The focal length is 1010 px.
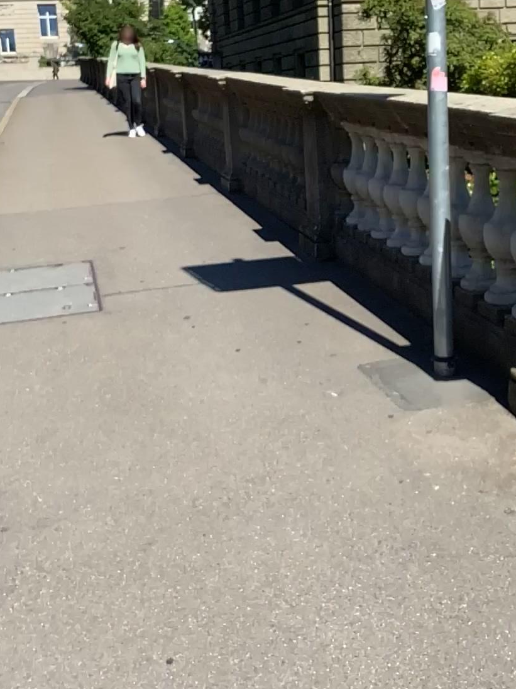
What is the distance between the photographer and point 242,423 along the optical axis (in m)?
3.73

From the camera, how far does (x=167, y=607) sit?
261 cm

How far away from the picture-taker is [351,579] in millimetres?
2661

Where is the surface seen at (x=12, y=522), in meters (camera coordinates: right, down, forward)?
(-0.73, 0.52, 3.11)

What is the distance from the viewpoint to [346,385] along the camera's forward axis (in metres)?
4.06

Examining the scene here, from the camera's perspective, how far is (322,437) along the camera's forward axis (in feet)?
11.7

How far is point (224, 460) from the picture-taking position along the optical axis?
3429mm

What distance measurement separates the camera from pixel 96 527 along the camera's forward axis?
3.04m

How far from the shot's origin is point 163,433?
3683mm

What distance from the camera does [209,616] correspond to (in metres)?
2.55
